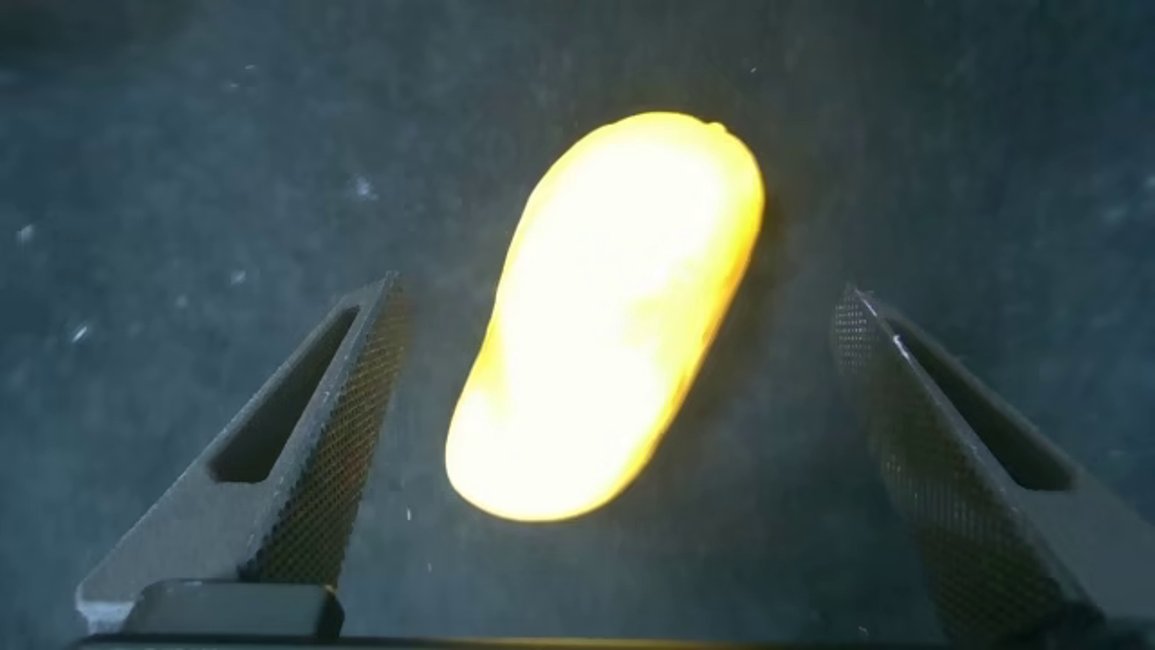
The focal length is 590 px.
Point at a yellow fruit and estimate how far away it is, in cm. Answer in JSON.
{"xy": [605, 316], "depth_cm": 13.4}
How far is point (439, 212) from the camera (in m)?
0.174
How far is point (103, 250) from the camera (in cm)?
18.9
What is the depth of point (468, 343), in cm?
18.4
